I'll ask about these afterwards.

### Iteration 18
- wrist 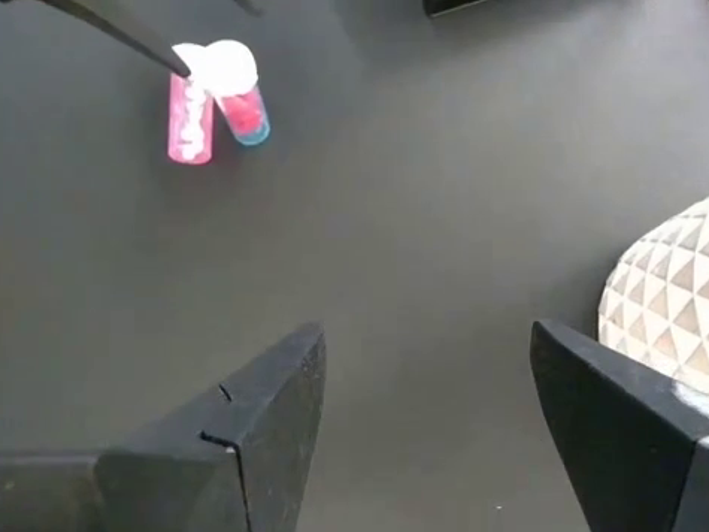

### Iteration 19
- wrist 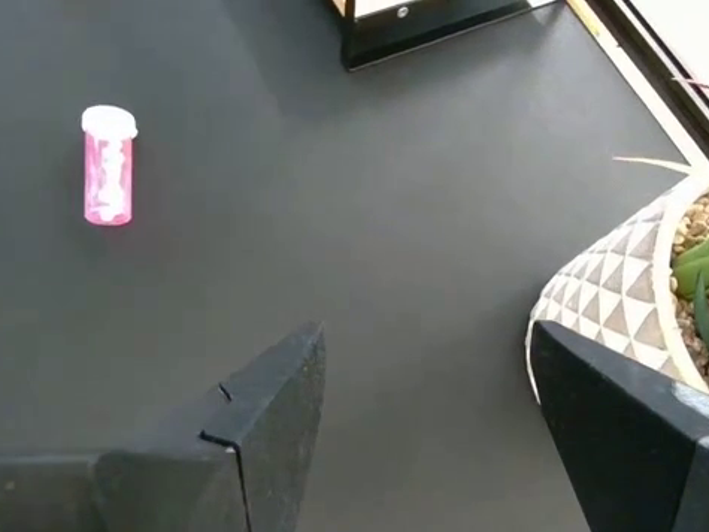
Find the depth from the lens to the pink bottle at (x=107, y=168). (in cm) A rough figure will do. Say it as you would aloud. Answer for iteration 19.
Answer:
twenty-eight centimetres

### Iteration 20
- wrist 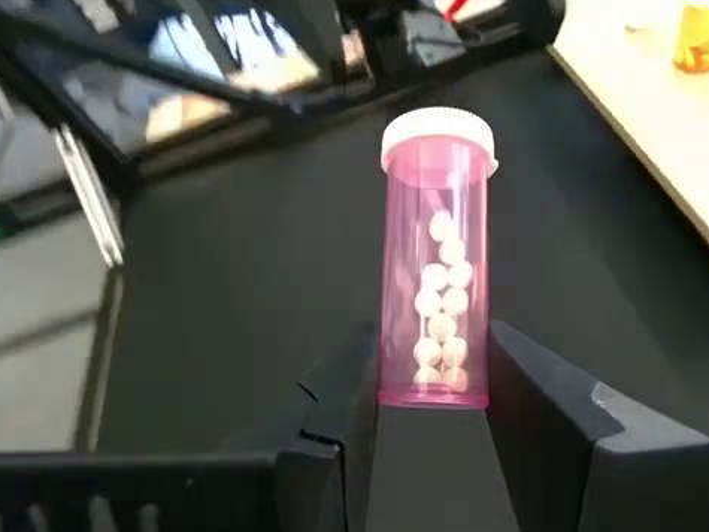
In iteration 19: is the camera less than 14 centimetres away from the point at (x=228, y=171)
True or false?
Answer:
false
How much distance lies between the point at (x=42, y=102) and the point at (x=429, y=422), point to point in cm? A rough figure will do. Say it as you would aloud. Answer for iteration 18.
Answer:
twenty-nine centimetres
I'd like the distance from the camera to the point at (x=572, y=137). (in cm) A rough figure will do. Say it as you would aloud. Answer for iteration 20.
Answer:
forty-five centimetres
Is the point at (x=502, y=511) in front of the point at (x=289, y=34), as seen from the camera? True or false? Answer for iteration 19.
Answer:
true
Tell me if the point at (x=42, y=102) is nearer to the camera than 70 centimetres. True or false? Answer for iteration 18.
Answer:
true
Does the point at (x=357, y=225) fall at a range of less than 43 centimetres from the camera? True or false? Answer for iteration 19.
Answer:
true
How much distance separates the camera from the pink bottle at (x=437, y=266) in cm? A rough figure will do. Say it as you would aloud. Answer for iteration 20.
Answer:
ten centimetres
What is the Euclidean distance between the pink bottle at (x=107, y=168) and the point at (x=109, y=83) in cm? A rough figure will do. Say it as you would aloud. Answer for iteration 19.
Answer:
seven centimetres
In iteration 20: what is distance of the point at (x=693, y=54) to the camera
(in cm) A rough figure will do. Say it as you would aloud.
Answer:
thirty-eight centimetres
